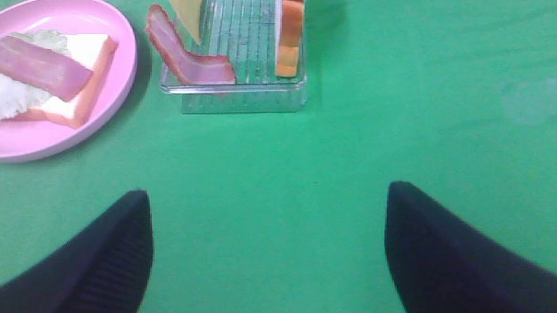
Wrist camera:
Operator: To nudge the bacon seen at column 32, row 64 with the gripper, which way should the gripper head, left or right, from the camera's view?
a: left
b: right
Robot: a
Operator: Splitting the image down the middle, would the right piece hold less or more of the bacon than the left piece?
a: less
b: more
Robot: a
